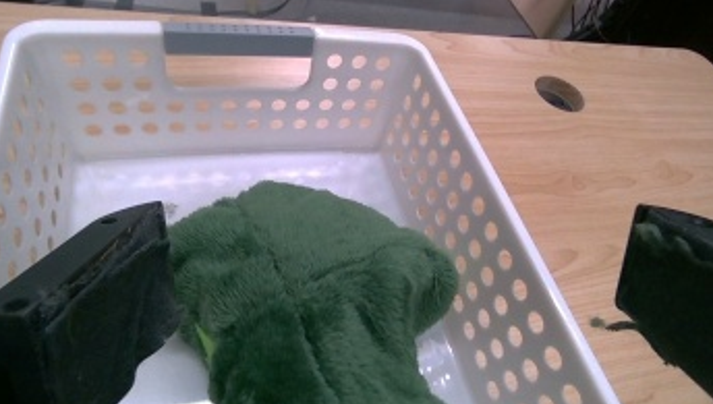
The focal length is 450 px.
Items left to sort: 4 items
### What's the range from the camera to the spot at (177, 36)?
Around 22.7 cm

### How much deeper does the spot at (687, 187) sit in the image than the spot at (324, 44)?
Around 13.0 cm

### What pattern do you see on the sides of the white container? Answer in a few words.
Rows of small holes

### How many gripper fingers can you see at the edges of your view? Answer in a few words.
Two gripper fingers

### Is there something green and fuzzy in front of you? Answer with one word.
Yes

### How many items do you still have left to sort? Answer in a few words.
4 items

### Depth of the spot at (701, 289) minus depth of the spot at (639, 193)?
Around -28.9 cm

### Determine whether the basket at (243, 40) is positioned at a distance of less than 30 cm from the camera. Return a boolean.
True

